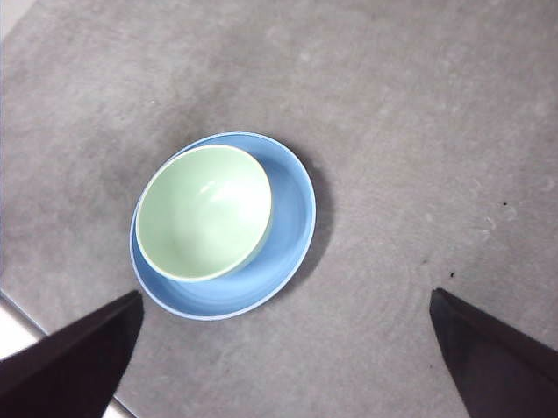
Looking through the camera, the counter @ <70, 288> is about 449 millimeters away.
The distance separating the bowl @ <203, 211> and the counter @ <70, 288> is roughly 176 millimeters.
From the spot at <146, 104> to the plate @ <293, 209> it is 263 millimeters.
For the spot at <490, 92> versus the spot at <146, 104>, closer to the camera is the spot at <490, 92>.
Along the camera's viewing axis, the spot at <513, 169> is 360 millimeters out.
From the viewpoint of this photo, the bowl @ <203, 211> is 423 millimeters away.
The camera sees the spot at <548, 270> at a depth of 323 millimeters.
